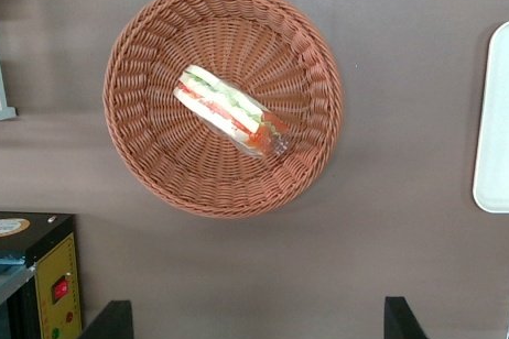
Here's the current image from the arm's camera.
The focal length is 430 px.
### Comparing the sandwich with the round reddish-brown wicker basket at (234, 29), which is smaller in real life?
sandwich

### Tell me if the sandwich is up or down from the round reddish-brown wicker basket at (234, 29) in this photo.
down

